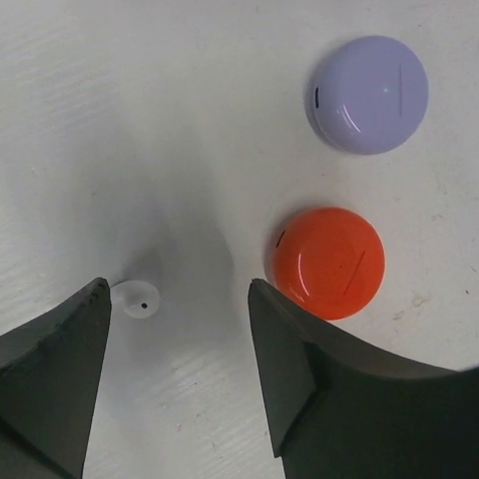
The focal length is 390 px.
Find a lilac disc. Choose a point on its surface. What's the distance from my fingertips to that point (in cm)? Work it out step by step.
Where the fingertips would meet: at (180, 287), depth: about 14.9 cm
Lilac disc: at (370, 88), depth: about 15.9 cm
Ahead = object depth - fingertip depth = 15.9 - 14.9 = 1.0 cm
Right of the fingertips: about 7.8 cm
Down from the fingertips: about -8.0 cm
Straight-line distance = sqrt(ahead^2 + right^2 + down^2) = sqrt(1.0^2 + 7.8^2 + (-8.0)^2) = 11.2 cm
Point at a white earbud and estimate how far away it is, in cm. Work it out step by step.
Position in the image: (134, 296)
Opposite edges: (135, 281), (135, 318)
Apparent span = 318 - 281 = 37 px
Real span: about 1.6 cm
Distance = focal length * real span / apparent span = 390 * 1.6 / 37 = 16.9 cm
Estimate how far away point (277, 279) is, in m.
0.167
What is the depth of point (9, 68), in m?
0.153
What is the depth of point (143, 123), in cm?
16.3
